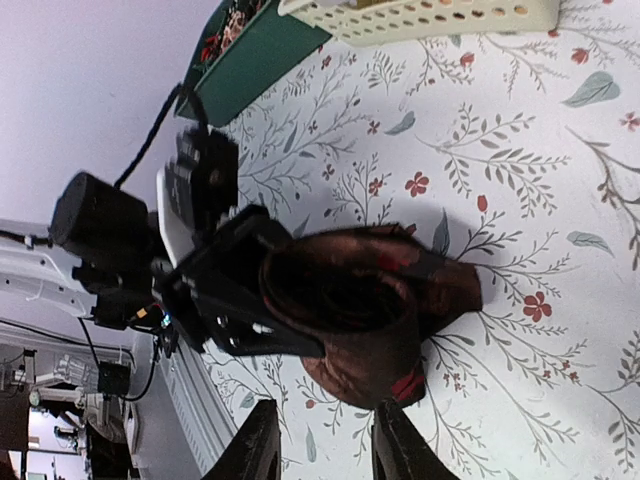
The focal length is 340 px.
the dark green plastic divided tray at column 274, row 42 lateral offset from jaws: Left by 2.0 in
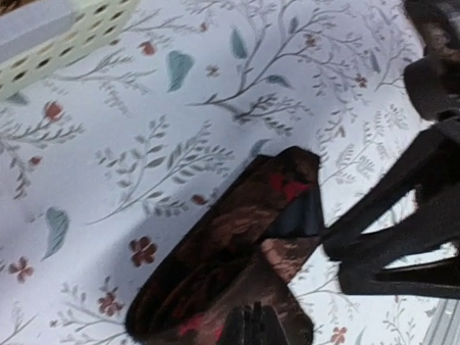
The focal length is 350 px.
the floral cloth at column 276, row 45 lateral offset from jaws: Right by 0.8 in
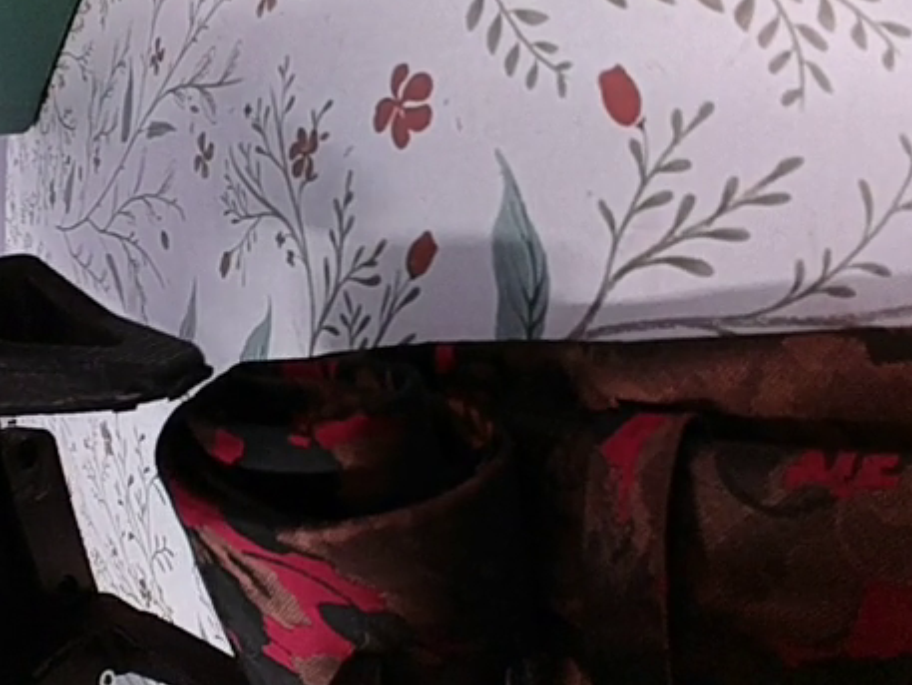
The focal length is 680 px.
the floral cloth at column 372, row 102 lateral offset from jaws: Left by 0.5 in
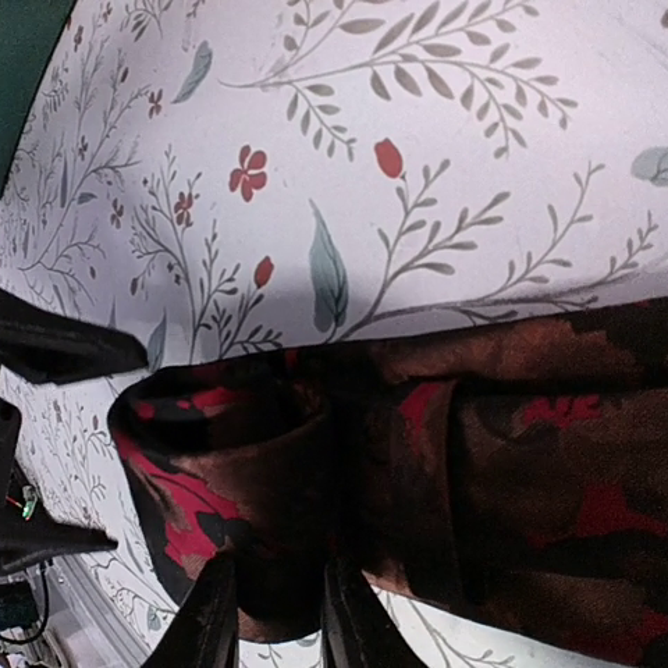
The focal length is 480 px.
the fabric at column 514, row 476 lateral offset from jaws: Right by 1.5 in
